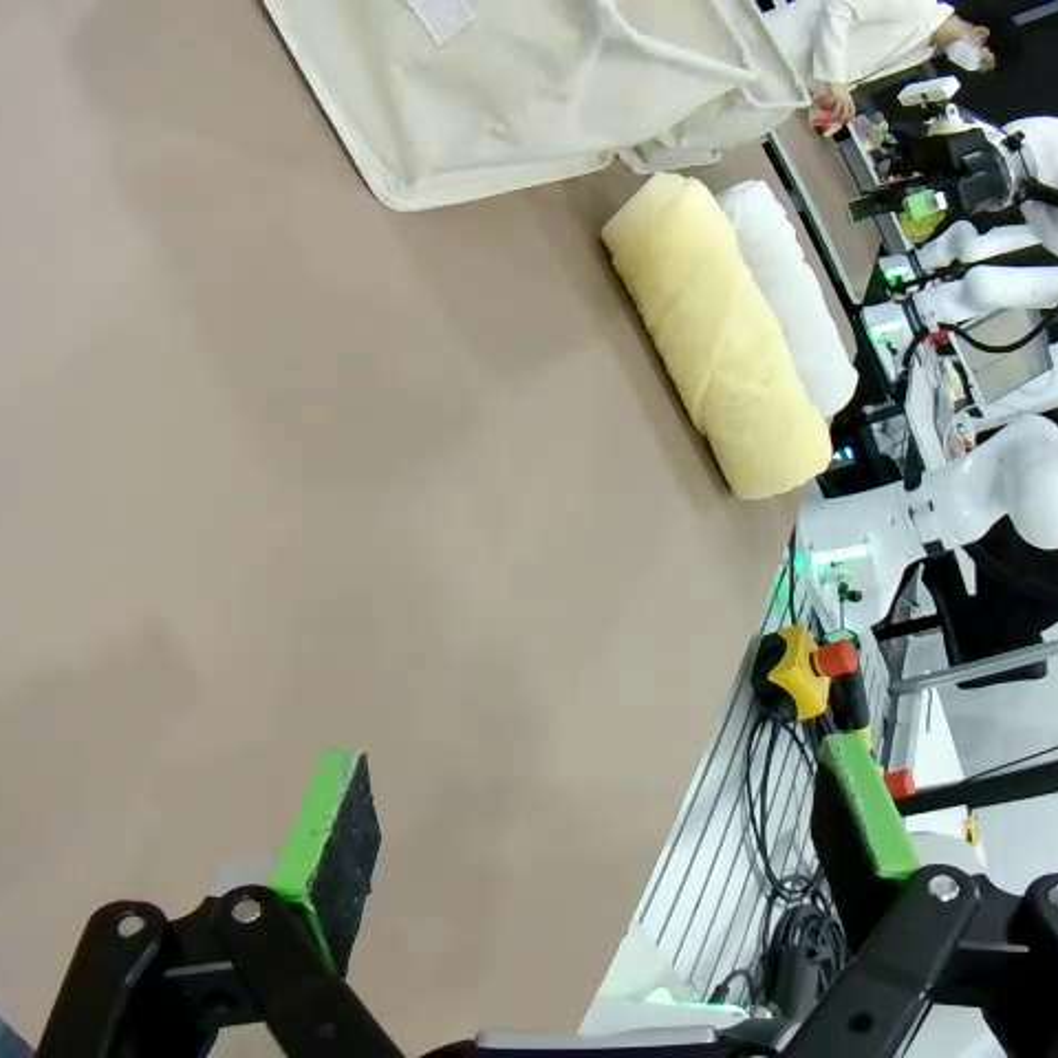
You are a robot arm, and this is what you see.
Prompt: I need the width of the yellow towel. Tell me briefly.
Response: I'd estimate 8.3 cm.

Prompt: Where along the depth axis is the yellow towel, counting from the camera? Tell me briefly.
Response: Close to 49.0 cm.

